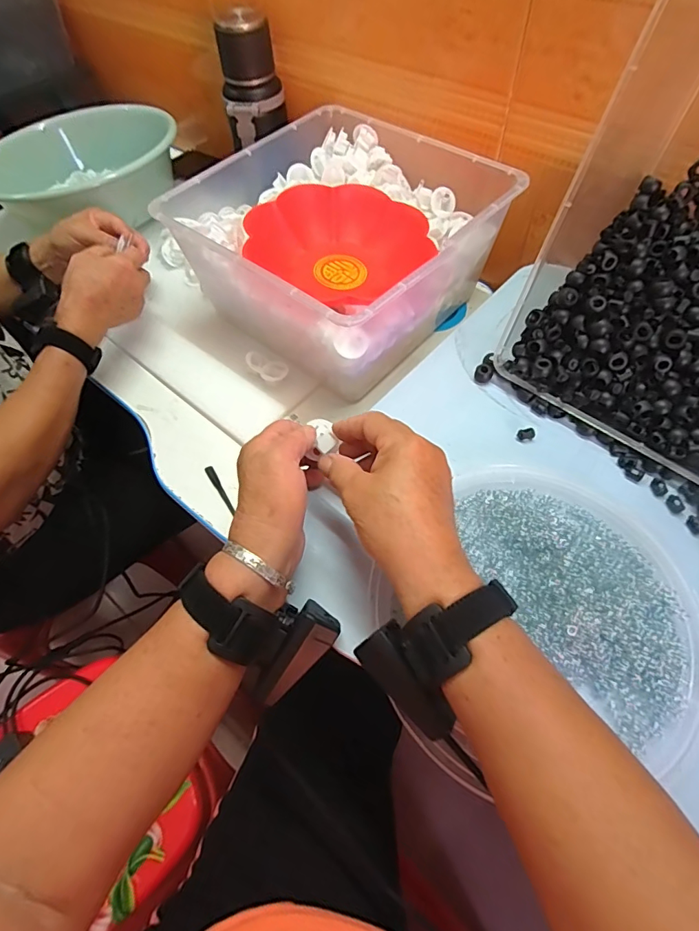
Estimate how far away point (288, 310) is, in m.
0.491
